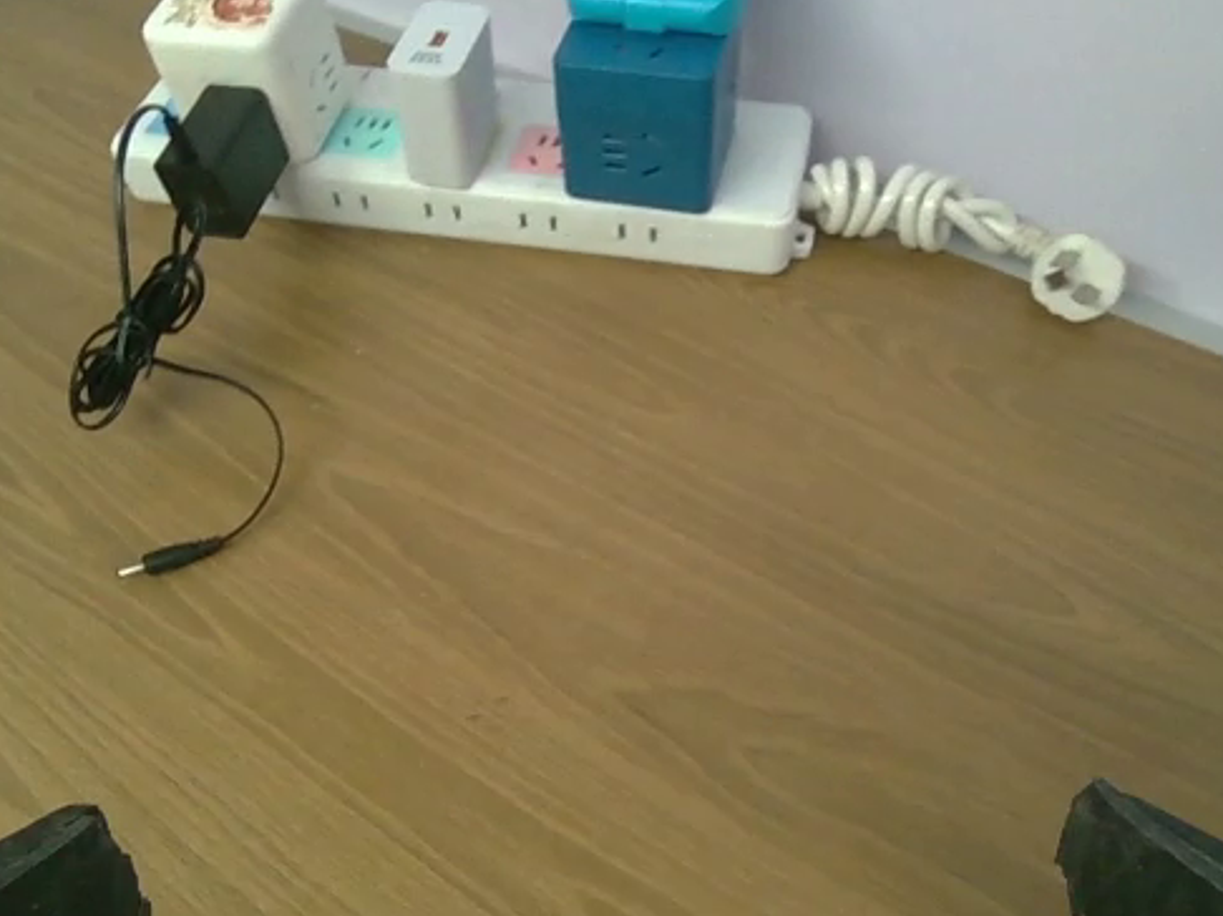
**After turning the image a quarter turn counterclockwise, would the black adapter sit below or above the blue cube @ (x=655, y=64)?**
Below.

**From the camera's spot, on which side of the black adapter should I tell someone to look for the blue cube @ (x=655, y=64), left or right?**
Right.

